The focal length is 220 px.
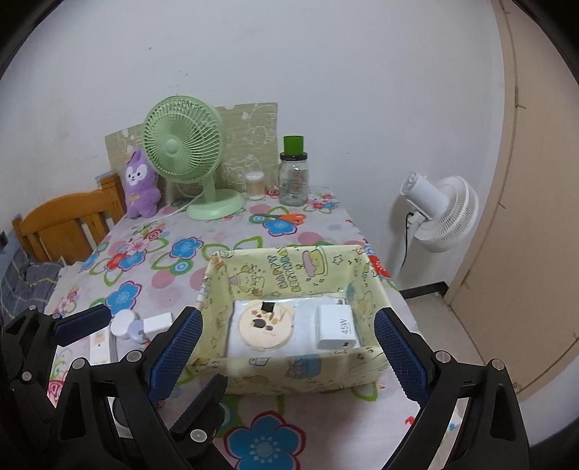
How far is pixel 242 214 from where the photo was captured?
566mm

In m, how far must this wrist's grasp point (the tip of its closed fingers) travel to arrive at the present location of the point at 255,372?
0.074

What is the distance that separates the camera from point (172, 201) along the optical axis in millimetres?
666

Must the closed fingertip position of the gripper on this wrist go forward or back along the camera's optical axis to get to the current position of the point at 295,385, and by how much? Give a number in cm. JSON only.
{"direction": "forward", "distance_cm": 5.5}

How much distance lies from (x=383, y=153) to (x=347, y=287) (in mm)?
578

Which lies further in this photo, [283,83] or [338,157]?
[338,157]

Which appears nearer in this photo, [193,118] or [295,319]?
[295,319]

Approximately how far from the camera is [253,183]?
2.011 ft

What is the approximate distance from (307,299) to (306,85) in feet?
1.934

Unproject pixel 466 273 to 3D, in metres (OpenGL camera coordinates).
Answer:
(1.027, -0.145, -0.968)

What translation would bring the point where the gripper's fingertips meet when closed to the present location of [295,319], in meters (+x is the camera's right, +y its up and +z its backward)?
(0.010, -0.063, -0.168)

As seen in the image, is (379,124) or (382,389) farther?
(379,124)

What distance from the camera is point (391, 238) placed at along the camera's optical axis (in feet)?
2.899

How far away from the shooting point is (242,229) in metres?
0.507

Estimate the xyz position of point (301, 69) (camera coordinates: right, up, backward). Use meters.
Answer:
(0.039, 0.516, -0.494)

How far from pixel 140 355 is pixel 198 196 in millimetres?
566

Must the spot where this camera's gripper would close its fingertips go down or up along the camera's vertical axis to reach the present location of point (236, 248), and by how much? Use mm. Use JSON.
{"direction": "up", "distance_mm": 36}

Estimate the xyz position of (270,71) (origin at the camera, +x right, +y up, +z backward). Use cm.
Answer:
(-5.0, 50.4, -49.0)

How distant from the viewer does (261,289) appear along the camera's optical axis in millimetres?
308

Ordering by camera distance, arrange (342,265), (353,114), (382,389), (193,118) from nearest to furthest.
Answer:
(382,389), (342,265), (193,118), (353,114)

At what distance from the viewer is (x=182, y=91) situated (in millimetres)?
484

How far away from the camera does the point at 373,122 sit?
1.977 feet

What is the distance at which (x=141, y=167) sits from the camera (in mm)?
532

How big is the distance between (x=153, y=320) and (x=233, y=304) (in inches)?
4.77

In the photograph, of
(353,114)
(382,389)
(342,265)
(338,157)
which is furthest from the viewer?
(338,157)

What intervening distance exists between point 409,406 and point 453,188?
2.224 feet

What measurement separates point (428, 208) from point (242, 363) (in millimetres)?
699
